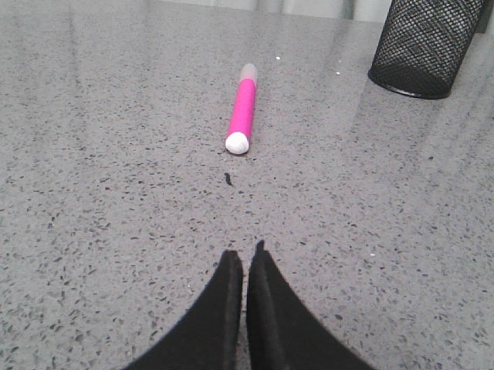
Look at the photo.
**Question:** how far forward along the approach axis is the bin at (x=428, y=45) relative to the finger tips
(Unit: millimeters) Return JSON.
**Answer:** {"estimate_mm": 251}

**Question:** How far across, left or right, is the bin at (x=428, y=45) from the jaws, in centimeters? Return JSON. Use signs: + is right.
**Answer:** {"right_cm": 16.2}

